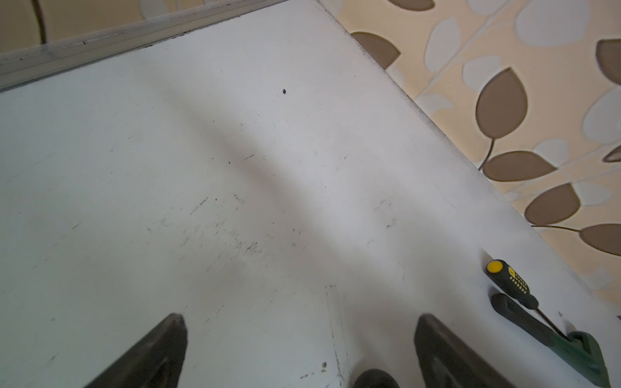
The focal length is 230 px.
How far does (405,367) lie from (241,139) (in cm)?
26.5

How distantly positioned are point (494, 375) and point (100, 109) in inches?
10.92

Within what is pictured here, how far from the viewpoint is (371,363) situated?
214 millimetres

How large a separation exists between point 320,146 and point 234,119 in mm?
104

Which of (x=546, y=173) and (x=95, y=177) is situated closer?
(x=95, y=177)

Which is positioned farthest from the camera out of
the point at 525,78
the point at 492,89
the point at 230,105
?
the point at 492,89

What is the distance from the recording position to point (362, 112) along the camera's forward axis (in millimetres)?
361

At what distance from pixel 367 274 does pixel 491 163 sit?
1.337 ft

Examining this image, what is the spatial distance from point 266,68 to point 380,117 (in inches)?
7.53

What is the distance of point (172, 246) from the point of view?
174mm

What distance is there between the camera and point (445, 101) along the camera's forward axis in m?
0.460

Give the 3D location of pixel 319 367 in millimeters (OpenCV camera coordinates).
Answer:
(7, 133, 192)

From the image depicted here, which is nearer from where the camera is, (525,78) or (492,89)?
(525,78)

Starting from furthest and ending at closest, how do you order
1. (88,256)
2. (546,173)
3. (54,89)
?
(546,173) → (54,89) → (88,256)

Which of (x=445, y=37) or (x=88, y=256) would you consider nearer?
(x=88, y=256)

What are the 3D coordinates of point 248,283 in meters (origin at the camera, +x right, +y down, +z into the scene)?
(-0.051, 0.069, 0.190)

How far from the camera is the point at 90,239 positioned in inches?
6.01

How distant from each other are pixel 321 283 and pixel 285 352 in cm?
6.1

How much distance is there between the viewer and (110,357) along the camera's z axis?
0.137 metres

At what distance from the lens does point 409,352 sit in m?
0.237

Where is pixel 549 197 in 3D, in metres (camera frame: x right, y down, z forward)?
(0.461, 0.006, 0.469)

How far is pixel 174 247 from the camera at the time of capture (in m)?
0.174

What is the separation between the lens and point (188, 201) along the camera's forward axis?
19.2cm
